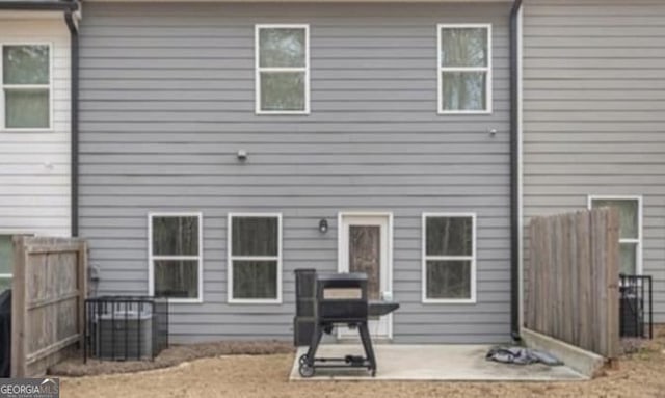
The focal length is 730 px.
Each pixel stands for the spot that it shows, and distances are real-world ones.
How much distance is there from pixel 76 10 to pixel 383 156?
4521 millimetres

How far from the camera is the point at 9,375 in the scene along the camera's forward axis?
25.5 feet

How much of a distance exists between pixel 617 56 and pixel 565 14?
0.92 meters

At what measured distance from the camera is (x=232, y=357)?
898 centimetres

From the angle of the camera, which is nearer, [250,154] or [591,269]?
[591,269]

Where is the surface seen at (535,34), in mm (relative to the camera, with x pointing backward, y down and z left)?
(-9953, -2236, -2767)

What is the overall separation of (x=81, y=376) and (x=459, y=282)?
4.94 m

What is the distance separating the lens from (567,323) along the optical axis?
8.30m

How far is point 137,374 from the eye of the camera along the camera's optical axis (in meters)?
8.09

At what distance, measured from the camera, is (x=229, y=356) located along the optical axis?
906cm

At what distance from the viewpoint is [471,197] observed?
391 inches

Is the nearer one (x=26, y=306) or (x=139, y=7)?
(x=26, y=306)

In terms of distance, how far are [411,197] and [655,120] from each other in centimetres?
347

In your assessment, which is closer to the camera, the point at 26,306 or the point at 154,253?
the point at 26,306

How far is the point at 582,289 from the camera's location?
788 centimetres

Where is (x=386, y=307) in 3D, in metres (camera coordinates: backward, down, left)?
(-7.73, 1.14, -0.57)

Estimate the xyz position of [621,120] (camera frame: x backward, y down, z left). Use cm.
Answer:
(-993, -107, -393)

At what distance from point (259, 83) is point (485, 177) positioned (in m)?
3.34

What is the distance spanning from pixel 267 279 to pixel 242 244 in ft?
1.89

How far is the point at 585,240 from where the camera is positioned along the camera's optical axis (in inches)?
306

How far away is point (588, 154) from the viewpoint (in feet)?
32.6
